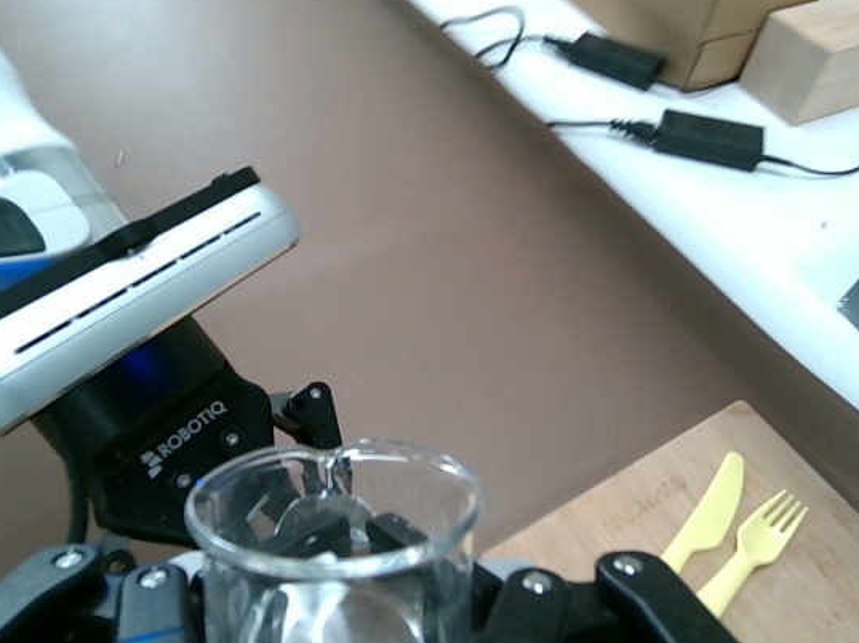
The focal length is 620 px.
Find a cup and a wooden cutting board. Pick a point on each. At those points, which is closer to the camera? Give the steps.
Cup: at (322, 519), depth ≈ 13.8 cm
Wooden cutting board: at (829, 608), depth ≈ 37.2 cm
Depths: 13.8 < 37.2
Answer: cup
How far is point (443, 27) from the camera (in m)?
0.83
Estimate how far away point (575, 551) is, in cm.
39.3
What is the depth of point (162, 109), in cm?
71.8
